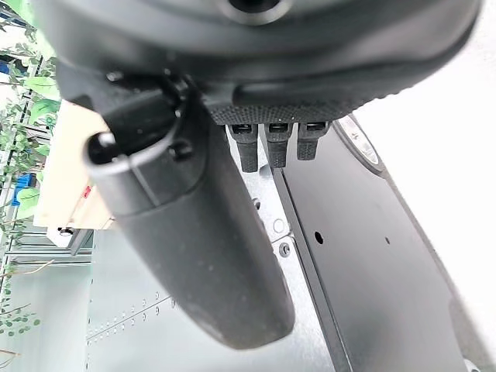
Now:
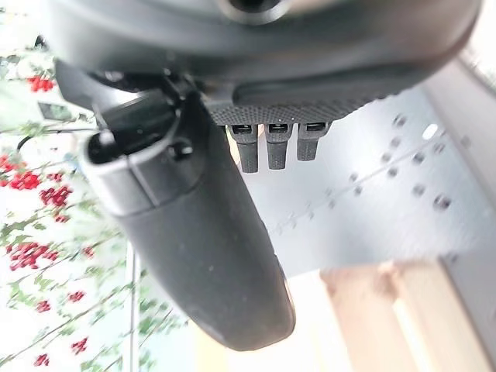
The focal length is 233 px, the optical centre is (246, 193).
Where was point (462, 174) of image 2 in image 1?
[305, 290]
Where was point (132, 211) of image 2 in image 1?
on the gripper
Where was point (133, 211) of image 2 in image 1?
on the gripper
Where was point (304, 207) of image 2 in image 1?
hidden
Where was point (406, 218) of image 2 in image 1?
hidden
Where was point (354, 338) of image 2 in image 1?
out of view
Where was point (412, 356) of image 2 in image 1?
out of view
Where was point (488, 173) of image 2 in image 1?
[343, 275]
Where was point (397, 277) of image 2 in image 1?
out of view
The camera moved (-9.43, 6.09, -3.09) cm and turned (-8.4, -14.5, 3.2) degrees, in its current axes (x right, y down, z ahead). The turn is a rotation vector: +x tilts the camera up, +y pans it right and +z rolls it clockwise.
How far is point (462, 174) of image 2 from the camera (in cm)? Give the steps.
Same point in image 1: (305, 290)
Lens distortion: small
Without the rotation = (305, 290) rotated by (8.4, 14.5, -3.2) degrees = (374, 254)
Disparity in x = 374 − 462 = -88 px
Pixels from centre = 374 − 246 = 128 px
Depth = (focal length × move right − pixels from centre × move ahead) / disparity = (233 × (-9.43) − 128 × (-3.09)) / (-88) = (-2197.19 − (-395.52)) / (-88) = -1801.67 / (-88) = 20.5 cm
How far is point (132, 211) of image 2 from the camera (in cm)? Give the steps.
Same point in image 1: it moves with the camera, so can't triangulate
Estimated depth ≈ 6.1 cm
